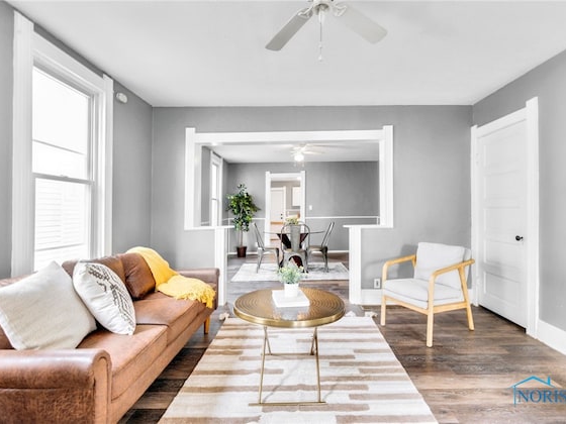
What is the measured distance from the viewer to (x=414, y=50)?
8.68ft

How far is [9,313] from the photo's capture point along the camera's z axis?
61.3 inches

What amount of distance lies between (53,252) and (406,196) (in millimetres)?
3764

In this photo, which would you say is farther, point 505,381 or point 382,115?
point 382,115

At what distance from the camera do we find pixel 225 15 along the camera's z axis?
87.2 inches

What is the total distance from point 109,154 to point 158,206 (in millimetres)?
1066

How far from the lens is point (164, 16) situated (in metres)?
2.24

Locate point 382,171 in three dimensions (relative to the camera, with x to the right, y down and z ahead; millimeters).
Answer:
(1298, -532, 4085)

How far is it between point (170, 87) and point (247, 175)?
505cm

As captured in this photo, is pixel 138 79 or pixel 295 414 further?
pixel 138 79

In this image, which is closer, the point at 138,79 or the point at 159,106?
the point at 138,79

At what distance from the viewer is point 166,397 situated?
205 centimetres

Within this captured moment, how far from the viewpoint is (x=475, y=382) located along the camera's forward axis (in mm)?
2152

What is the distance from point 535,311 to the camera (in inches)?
114

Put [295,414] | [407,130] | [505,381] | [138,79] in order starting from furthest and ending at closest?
[407,130]
[138,79]
[505,381]
[295,414]

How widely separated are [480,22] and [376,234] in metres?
2.46

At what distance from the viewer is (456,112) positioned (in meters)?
3.99

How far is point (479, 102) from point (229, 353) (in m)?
3.99

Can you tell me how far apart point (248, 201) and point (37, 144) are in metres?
5.52

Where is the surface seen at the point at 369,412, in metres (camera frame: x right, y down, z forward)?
(0.51, 1.17, 1.83)

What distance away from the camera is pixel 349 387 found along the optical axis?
6.87 ft

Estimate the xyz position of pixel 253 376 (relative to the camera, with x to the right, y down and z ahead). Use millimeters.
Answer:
(-207, 1160, 2264)

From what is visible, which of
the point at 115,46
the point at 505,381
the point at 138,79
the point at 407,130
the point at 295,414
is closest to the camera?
the point at 295,414
